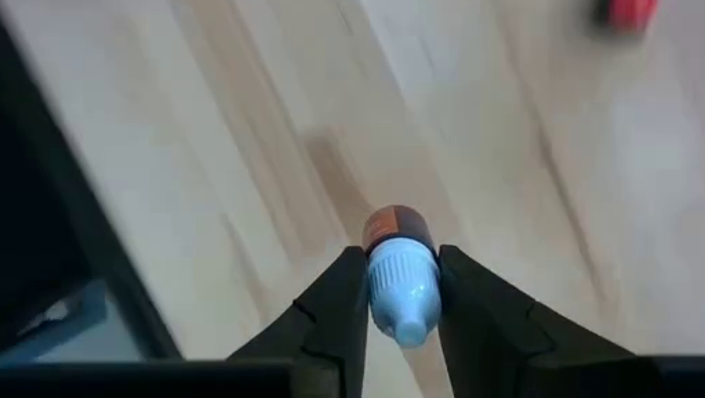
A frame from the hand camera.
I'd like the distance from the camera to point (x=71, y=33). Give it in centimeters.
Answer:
Around 19.4 cm
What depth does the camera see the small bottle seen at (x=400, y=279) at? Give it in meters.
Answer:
Around 0.091 m
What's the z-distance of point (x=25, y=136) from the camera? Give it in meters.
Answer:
Around 0.205 m
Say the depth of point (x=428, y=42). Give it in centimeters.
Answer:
Around 16.6 cm
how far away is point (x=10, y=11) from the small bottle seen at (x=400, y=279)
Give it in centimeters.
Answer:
Around 21.3 cm
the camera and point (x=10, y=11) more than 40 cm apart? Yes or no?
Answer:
No
